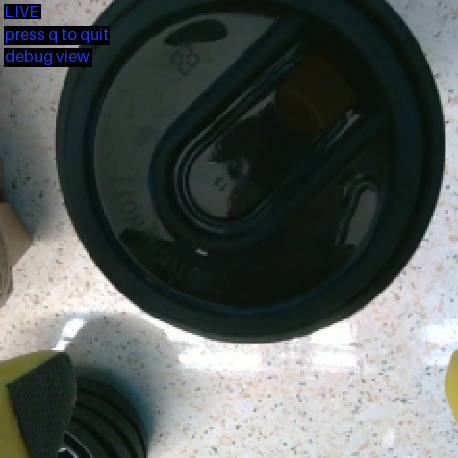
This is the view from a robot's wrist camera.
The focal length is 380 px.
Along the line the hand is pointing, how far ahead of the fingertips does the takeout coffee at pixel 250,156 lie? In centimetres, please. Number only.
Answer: 0.6
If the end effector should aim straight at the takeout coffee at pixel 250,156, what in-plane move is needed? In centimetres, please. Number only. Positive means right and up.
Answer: (-0.2, 5.1)
